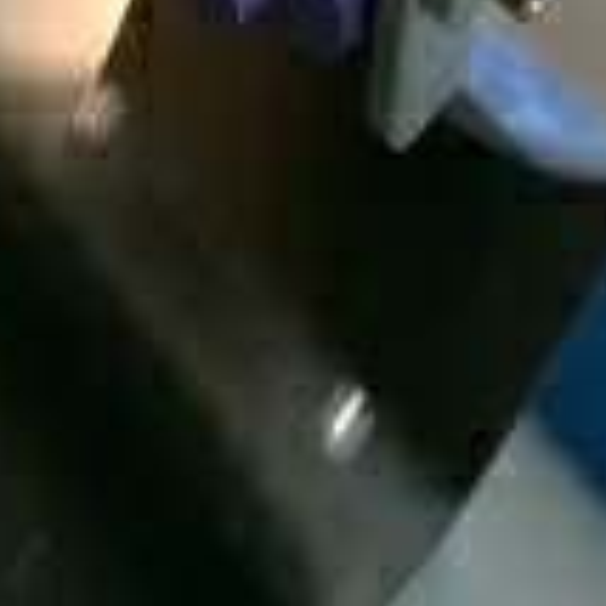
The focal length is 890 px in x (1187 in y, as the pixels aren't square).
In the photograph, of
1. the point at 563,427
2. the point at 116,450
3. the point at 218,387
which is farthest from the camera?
the point at 563,427

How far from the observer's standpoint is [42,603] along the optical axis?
11.7 centimetres

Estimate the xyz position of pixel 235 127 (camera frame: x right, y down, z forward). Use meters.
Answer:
(-0.016, -0.031, 0.204)

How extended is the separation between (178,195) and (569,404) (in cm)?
13.2

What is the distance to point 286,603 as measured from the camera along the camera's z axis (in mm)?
108

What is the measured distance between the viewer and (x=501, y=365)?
0.181m

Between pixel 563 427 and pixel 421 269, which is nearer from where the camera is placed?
pixel 421 269

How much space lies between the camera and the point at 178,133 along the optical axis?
0.694ft

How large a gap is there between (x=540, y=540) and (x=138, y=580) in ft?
0.405

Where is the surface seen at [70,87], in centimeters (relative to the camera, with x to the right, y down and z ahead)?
(-5.8, -4.0, 21.6)

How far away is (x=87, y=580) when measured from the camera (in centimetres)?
12.4

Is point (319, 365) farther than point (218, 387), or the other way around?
point (319, 365)

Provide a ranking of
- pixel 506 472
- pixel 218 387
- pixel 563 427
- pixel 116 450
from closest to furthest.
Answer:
pixel 116 450, pixel 218 387, pixel 506 472, pixel 563 427

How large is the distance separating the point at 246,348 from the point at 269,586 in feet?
0.251

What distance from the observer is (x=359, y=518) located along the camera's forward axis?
16.4 cm

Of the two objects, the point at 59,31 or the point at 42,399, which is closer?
the point at 42,399

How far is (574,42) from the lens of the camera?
58.4 centimetres

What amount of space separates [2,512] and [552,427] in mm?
191

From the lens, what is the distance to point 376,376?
0.192 m

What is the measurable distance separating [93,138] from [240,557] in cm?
10.2

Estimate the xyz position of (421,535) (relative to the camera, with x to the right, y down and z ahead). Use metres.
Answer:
(0.022, 0.032, 0.173)

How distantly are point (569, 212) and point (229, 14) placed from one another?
0.077 meters

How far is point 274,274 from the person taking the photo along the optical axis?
0.201 meters
